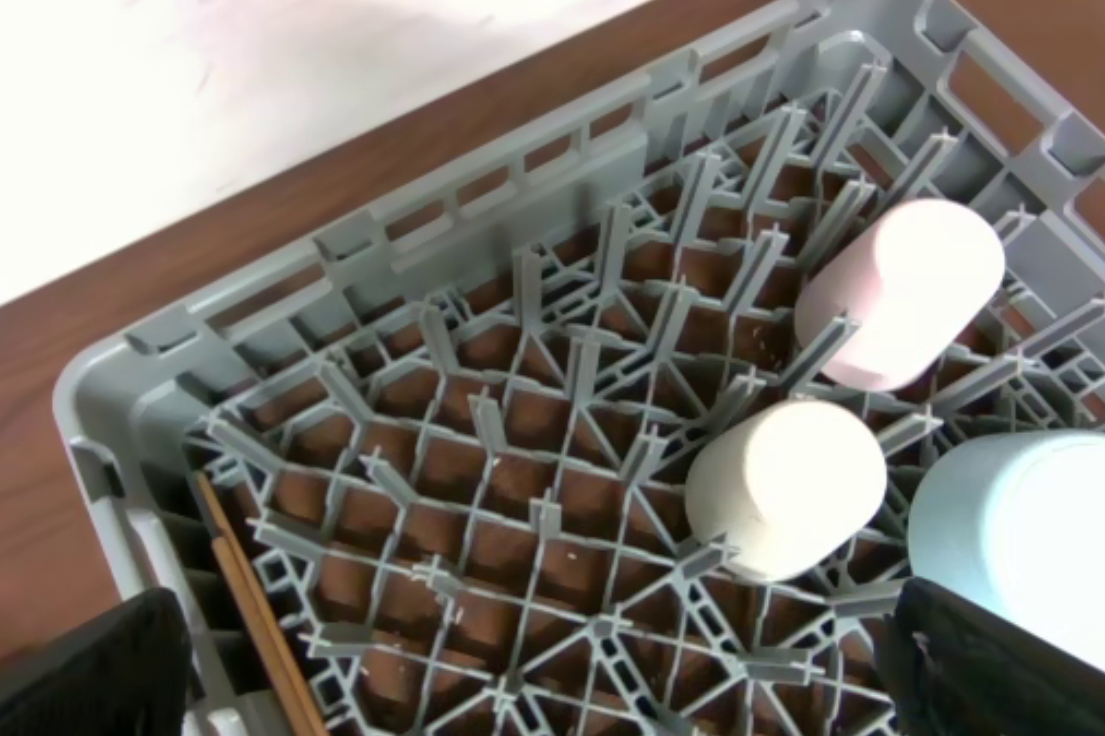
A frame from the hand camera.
1. In standard image coordinates, is the x value of the light-blue bowl near (1066, 547) less than half the image width?
(a) no
(b) yes
a
2. If fog creeps into the image from the bottom edge, which of the pink cup near (902, 293) or the white cup near (787, 490) is swallowed first?
(a) the pink cup
(b) the white cup
b
3. The white cup near (787, 490) should sit in the middle of the final image. Adding canvas is not allowed, only trimming: which side, right or left?
(a) right
(b) left
b
